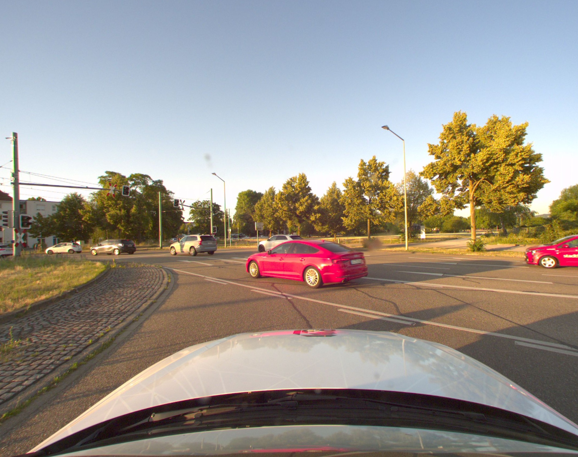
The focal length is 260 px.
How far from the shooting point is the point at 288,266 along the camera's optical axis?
26.8 ft

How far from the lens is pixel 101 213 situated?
42.0 m

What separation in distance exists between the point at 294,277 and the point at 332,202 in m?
31.5

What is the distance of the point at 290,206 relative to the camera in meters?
32.6

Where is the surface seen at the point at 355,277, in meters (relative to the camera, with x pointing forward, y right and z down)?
(6.65, 1.77, 1.26)

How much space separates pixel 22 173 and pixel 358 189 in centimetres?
2664

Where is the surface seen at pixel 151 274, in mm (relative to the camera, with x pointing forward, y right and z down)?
(10745, -5349, 1792)

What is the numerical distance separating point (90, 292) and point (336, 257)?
21.4 feet

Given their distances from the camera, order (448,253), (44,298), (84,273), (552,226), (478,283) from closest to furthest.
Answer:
(44,298) → (478,283) → (84,273) → (448,253) → (552,226)

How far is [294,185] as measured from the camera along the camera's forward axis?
3473 centimetres

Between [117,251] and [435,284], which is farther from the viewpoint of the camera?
[117,251]

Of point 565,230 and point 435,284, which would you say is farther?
point 565,230

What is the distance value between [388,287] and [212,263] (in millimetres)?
11107

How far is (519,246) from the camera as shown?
65.4 feet

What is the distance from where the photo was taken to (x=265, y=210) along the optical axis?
46051mm

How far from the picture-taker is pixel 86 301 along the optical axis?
20.5 feet

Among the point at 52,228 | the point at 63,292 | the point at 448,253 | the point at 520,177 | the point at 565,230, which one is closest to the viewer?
the point at 63,292

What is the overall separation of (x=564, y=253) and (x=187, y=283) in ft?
48.5

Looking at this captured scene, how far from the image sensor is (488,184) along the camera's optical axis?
1703cm

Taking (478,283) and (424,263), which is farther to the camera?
(424,263)

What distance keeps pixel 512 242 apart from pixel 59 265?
3379 cm

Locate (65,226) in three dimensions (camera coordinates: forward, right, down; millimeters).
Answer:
(50044, -39476, -303)

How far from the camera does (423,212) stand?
20.2 meters
